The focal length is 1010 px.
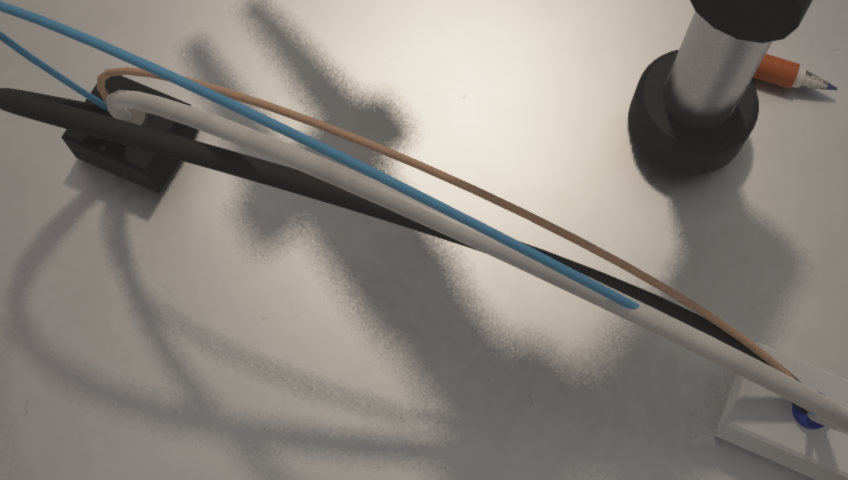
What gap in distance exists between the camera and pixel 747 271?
0.606 metres

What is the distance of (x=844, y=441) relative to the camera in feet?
1.764

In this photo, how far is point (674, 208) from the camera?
0.622 metres

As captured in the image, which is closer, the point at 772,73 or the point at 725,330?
the point at 725,330

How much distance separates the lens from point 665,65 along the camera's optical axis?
0.619 m

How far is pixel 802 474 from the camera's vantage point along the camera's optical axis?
561mm

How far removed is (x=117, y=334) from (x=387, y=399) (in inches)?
6.46

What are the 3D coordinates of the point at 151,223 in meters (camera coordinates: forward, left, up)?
(0.621, 0.167, 0.010)

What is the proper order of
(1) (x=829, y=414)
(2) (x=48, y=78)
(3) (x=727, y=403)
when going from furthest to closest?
(2) (x=48, y=78) > (3) (x=727, y=403) > (1) (x=829, y=414)

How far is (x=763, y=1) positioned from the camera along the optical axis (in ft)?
1.535

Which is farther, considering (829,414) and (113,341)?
(113,341)

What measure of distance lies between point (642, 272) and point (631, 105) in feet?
0.557

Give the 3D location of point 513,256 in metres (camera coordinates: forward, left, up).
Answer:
(0.413, -0.037, -0.007)

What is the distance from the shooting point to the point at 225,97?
1.226 ft

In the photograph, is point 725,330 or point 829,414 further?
point 725,330

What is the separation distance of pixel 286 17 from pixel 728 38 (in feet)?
0.976

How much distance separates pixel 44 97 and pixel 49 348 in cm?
14.6

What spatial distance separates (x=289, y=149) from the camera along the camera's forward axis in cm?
44.5

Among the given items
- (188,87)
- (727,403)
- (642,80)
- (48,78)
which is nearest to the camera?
(188,87)

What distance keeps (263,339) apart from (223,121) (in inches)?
6.72

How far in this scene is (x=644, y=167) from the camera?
0.632 m

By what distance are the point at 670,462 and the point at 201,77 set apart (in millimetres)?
376

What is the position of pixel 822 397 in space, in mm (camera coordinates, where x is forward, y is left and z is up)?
(435, -171, -68)
